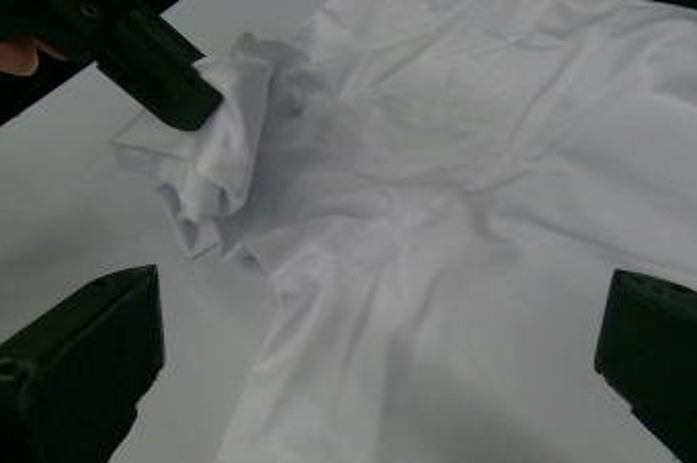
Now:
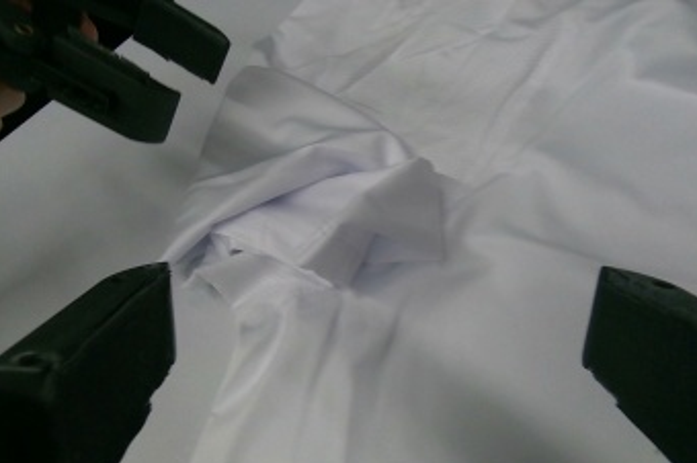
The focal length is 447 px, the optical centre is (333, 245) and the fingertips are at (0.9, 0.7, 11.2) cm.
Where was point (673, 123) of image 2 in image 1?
[686, 134]
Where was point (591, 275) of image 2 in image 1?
[606, 262]
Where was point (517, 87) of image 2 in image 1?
[544, 92]
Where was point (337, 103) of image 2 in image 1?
[370, 96]
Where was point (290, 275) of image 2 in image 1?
[329, 246]
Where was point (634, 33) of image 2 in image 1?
[654, 50]
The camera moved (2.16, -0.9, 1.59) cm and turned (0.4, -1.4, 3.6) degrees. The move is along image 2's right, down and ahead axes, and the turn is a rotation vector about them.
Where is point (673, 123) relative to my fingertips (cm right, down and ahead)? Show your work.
Same point in image 1: (686, 134)
Lens distortion: small
With the camera's turn undone = (686, 134) rotated by (-0.4, 1.4, -3.6) degrees = (696, 112)
Disparity in x = 696 - 673 = 23 px
Pixels from centre = 696 - 333 = 363 px
Depth = (focal length · move right - pixels from centre · move ahead) / disparity = (447 · 2.16 - 363 · 1.59) / 23 = (965.52 - 577.17) / 23 = 388.35 / 23 = 16.9 cm
Right of the camera ≈ 13.0 cm
Down from the camera ≈ -4.7 cm
From the fingertips = (right, down, depth) - fingertips = (13.0, -4.7, 16.9) - (0.9, 0.7, 11.2) = (12.1, -5.4, 5.7) cm
Would the fingertips close on that exact spot? no
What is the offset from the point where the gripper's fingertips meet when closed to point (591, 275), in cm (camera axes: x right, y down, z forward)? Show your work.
Same point in image 1: (606, 262)
Lens distortion: small
With the camera's turn undone = (606, 262) rotated by (-0.4, 1.4, -3.6) degrees = (622, 248)
Disparity in x = 622 - 591 = 31 px
Pixels from centre = 622 - 333 = 289 px
Depth = (focal length · move right - pixels from centre · move ahead) / disparity = (447 · 2.16 - 289 · 1.59) / 31 = (965.52 - 459.51) / 31 = 506.01 / 31 = 16.3 cm
Right of the camera = (x - centre x) · depth / focal length = (591 - 333) · 16.3 / 447 = 9.4 cm
Down from the camera = (y - centre y) · depth / focal length = (275 - 245) · 16.3 / 447 = 1.1 cm
From the fingertips = (right, down, depth) - fingertips = (9.4, 1.1, 16.3) - (0.9, 0.7, 11.2) = (8.5, 0.4, 5.1) cm
Would the fingertips close on that exact spot? no
